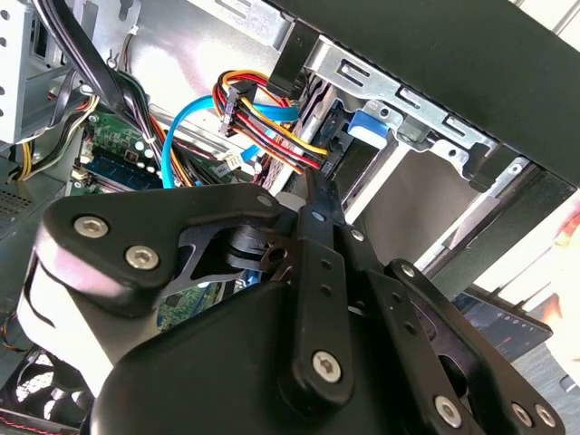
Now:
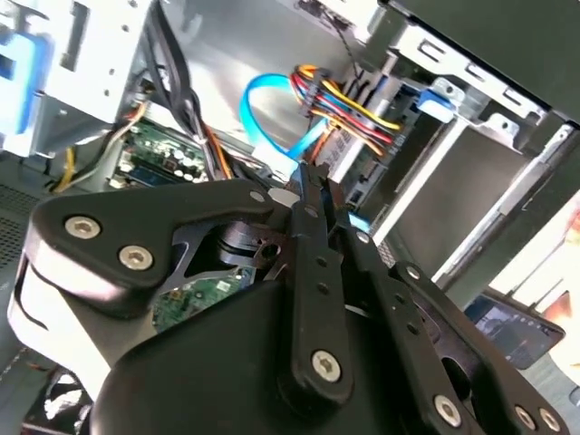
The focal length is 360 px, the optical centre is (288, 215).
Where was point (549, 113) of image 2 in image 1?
[500, 145]
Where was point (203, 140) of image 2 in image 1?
[151, 139]
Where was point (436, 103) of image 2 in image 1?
[367, 129]
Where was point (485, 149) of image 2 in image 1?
hidden
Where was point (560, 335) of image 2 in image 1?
[547, 334]
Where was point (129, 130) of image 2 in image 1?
[87, 120]
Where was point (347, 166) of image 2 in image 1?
[280, 186]
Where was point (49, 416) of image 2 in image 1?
[19, 398]
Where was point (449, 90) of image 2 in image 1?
[384, 112]
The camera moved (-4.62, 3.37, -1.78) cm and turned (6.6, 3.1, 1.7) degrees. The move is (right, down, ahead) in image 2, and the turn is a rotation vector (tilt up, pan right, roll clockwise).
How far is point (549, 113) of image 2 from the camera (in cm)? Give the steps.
Match in image 1: (500, 145)
Lens distortion: small
With the camera's turn undone = (500, 145) rotated by (-6.6, -3.1, -1.7) degrees = (470, 183)
Shift in x = 470 - 549 = -79 px
Pixels from centre = 470 - 288 = 182 px
Depth = (focal length * move right - pixels from centre * move ahead) / shift = (360 * (-4.62) - 182 * (-1.78)) / (-79) = (-1663.2 - (-323.96)) / (-79) = -1339.24 / (-79) = 17.0 cm
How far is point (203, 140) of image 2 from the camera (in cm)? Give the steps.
Match in image 1: (151, 139)
Lens distortion: small
With the camera's turn undone = (151, 139) rotated by (-6.6, -3.1, -1.7) degrees = (129, 185)
Shift in x = 129 - 203 = -74 px
Pixels from centre = 129 - 288 = -159 px
Depth = (focal length * move right - pixels from centre * move ahead) / shift = (360 * (-4.62) - (-159) * (-1.78)) / (-74) = (-1663.2 - 283.02) / (-74) = -1946.22 / (-74) = 26.3 cm
